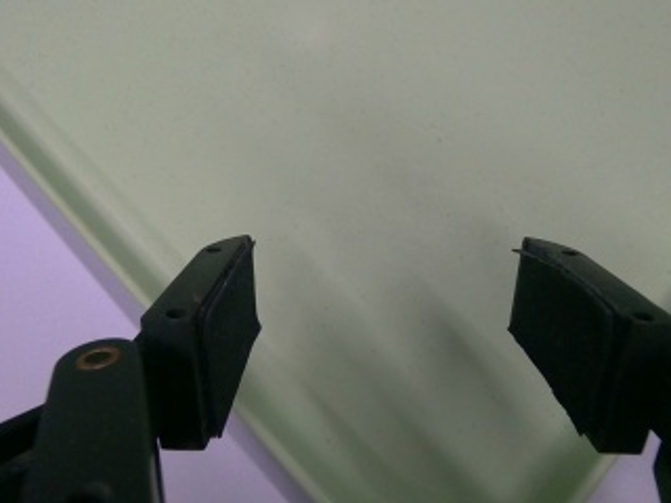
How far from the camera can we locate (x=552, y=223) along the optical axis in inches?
5.23

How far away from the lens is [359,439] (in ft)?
0.39

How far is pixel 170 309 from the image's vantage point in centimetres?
7.2

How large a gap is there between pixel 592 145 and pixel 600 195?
1.7 centimetres

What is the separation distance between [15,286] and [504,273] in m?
0.15

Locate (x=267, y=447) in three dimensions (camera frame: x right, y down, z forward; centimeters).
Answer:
(-1.8, 5.1, 11.8)

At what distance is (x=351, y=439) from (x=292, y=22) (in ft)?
0.46

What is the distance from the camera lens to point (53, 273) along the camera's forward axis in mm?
142

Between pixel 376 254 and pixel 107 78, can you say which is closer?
pixel 376 254

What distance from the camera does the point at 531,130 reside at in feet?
0.47

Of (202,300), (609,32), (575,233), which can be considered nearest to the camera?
(202,300)

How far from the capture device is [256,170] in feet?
0.48

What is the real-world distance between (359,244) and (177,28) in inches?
4.26

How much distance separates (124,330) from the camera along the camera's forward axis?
0.14 m

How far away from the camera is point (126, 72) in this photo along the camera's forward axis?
0.16m

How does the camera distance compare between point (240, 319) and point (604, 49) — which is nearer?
point (240, 319)

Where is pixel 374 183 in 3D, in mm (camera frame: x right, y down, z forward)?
(12, -21, 141)
